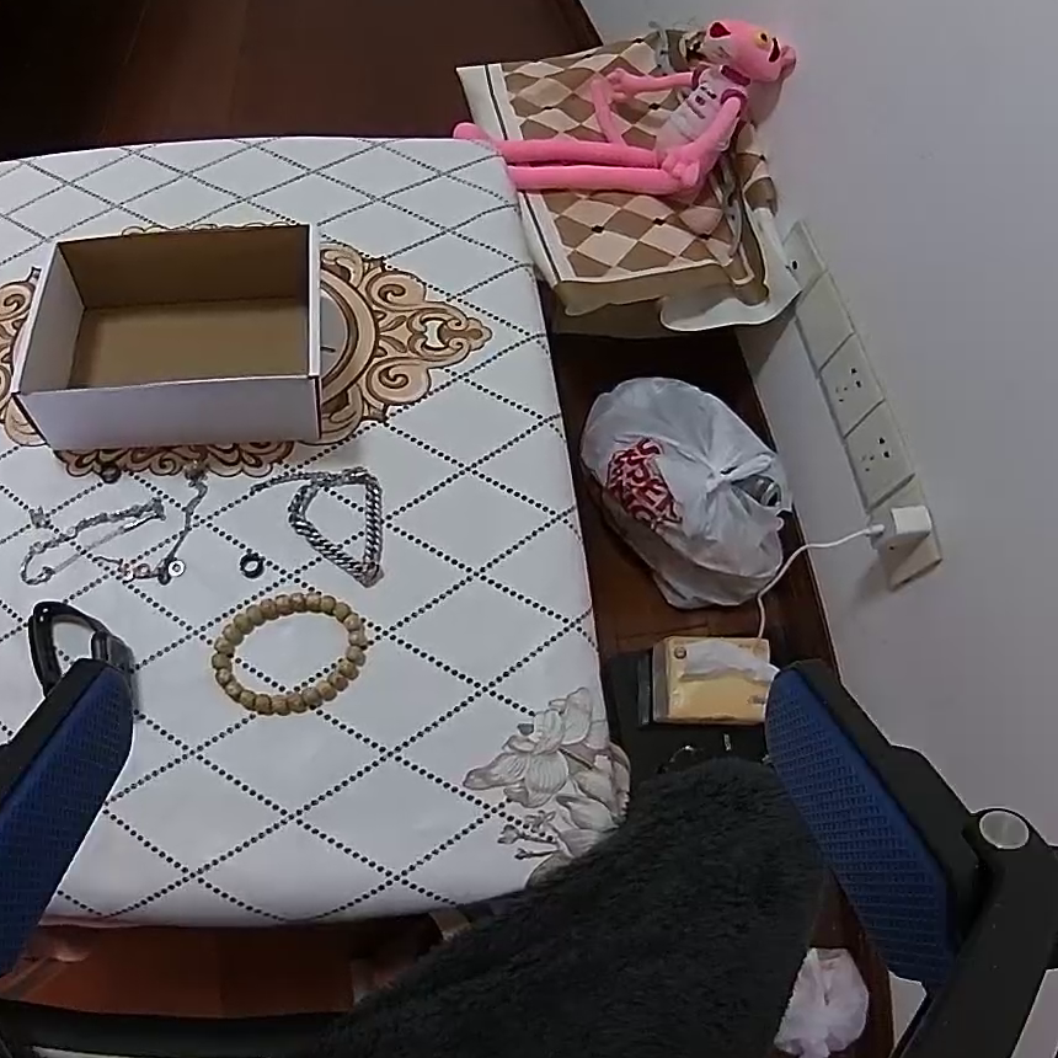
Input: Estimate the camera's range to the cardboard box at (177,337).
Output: It's roughly 49.4 centimeters from the lens.
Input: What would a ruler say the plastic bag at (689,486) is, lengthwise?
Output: Somewhere around 30.9 centimeters.
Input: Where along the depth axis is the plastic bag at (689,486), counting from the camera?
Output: Maybe 79.0 centimeters.
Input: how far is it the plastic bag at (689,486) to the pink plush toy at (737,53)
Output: Approximately 53.6 centimeters.
